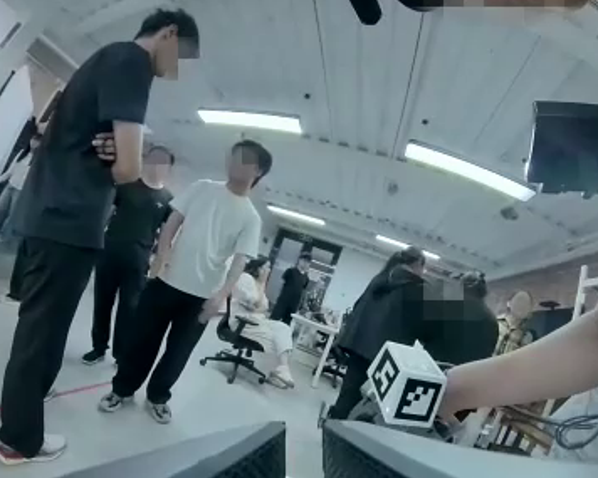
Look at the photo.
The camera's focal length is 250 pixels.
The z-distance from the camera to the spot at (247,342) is 2.2 meters.
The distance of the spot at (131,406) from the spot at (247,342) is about 1.2 meters.
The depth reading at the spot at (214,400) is 1.6 meters.
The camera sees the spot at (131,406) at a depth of 1.1 meters.
